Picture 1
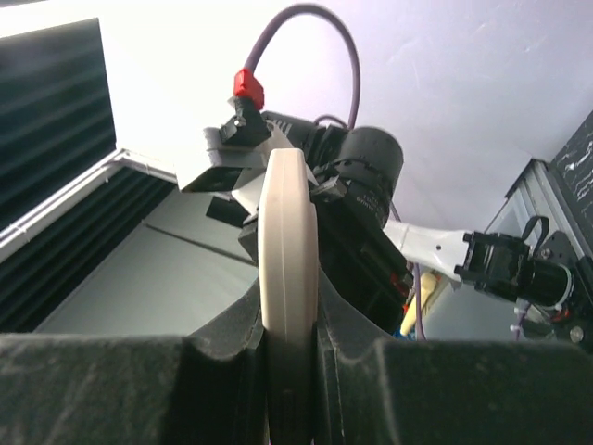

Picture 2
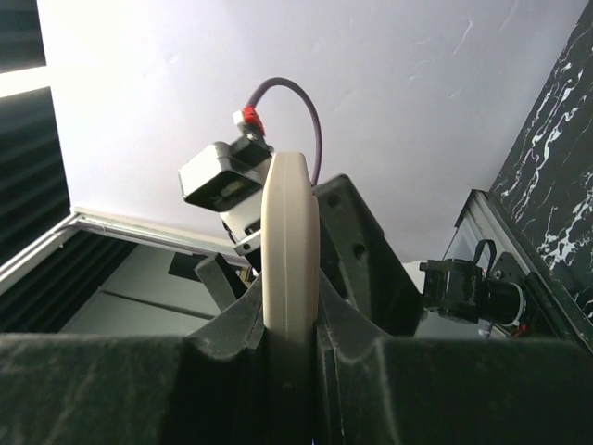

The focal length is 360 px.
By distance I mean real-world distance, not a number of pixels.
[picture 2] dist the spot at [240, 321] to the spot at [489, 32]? Somewhere around 0.72 m.
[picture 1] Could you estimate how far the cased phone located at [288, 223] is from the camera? 0.08 m, roughly.
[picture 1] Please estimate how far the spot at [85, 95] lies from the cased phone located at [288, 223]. About 2.97 m.
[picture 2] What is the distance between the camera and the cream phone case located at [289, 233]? I'd estimate 0.08 m.
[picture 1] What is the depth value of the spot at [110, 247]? Around 3.43 m.
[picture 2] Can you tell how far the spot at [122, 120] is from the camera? Approximately 0.79 m.
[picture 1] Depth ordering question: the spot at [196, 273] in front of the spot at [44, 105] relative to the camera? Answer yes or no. No.
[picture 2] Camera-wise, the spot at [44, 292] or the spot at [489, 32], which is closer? The spot at [489, 32] is the nearer one.
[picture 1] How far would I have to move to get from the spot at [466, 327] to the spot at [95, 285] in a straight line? Best guess: 3.25 m.
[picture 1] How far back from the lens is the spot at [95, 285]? I'd estimate 3.19 m.
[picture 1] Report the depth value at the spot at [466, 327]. Depth: 0.76 m.
